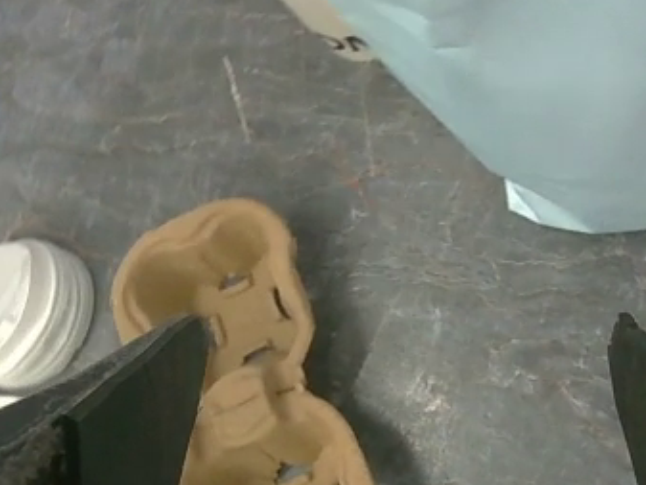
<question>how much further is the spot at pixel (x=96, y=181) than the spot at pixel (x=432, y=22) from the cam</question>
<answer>12.3 inches</answer>
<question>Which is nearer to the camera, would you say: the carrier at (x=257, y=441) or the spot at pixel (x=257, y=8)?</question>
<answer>the carrier at (x=257, y=441)</answer>
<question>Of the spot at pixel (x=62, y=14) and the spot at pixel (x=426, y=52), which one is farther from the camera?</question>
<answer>the spot at pixel (x=62, y=14)</answer>
